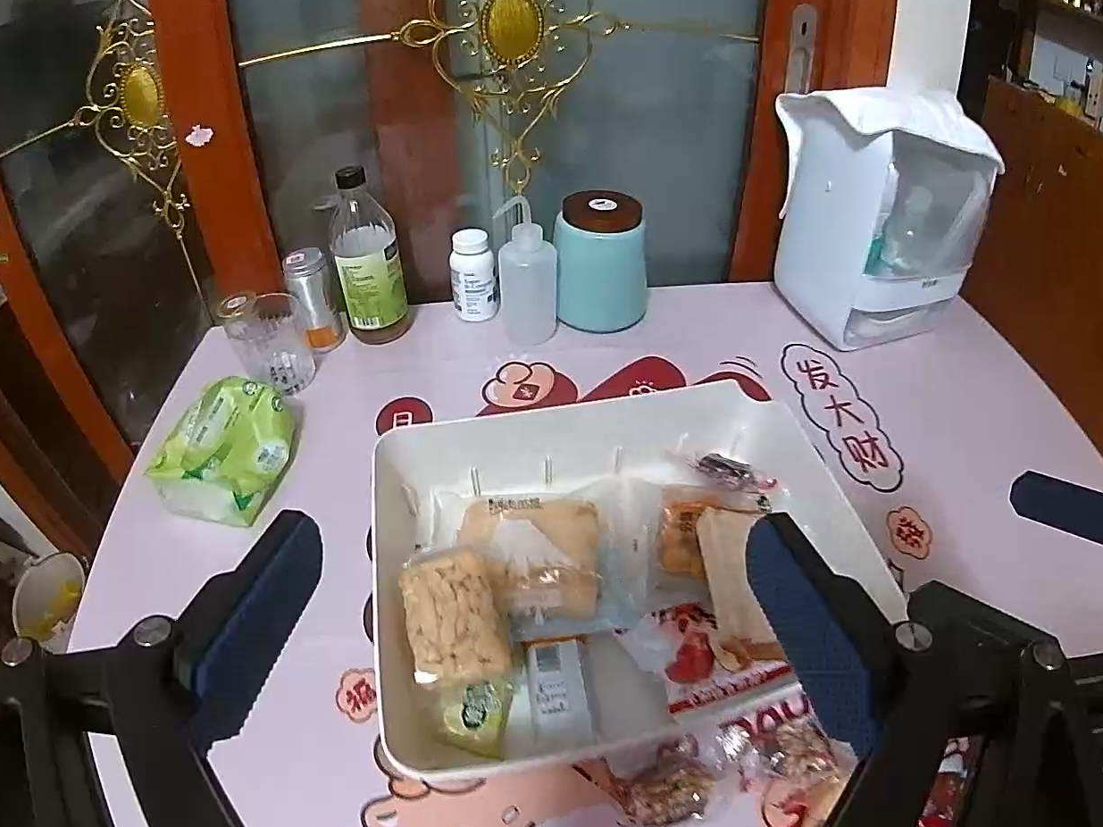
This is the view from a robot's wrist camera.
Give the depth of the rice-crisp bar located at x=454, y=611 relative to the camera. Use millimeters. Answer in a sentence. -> The camera sees the rice-crisp bar located at x=454, y=611 at a depth of 307 millimeters.
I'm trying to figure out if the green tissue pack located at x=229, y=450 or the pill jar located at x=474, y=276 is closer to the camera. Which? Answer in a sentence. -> Between the green tissue pack located at x=229, y=450 and the pill jar located at x=474, y=276, the one that comes first in depth is the green tissue pack.
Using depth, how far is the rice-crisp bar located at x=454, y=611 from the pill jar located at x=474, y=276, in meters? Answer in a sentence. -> The real-world distance between the rice-crisp bar located at x=454, y=611 and the pill jar located at x=474, y=276 is approximately 0.374 meters.
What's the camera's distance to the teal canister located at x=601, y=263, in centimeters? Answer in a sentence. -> Looking through the camera, the teal canister located at x=601, y=263 is about 55.4 centimeters away.
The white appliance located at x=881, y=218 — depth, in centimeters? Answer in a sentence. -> From where the picture was taken, the white appliance located at x=881, y=218 is about 49.4 centimeters away.
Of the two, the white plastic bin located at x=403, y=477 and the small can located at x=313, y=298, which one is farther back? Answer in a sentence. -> Seen from the camera, of the white plastic bin located at x=403, y=477 and the small can located at x=313, y=298 the further one is the small can.
